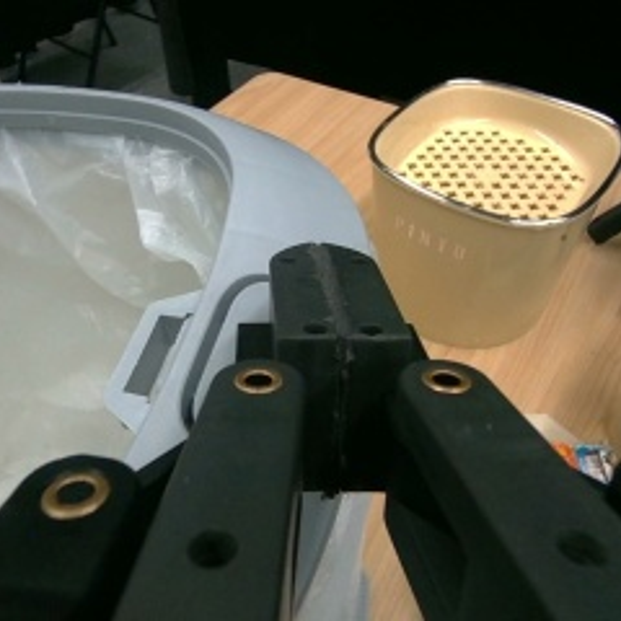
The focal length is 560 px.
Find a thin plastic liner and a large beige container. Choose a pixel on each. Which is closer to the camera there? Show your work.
Thin plastic liner: at (94, 223), depth ≈ 20.4 cm
Large beige container: at (498, 159), depth ≈ 38.5 cm
Depths: 20.4 < 38.5
Closer to the camera: thin plastic liner
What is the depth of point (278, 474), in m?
0.06
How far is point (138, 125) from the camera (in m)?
0.17
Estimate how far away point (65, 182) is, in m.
0.20
